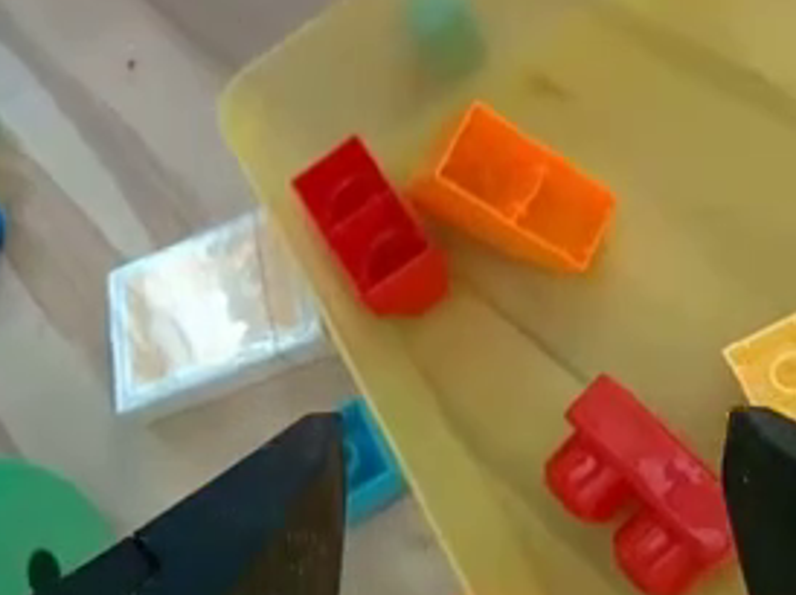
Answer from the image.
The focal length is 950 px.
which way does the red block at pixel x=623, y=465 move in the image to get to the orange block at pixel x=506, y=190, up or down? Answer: up
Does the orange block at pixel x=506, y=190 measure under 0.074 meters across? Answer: yes
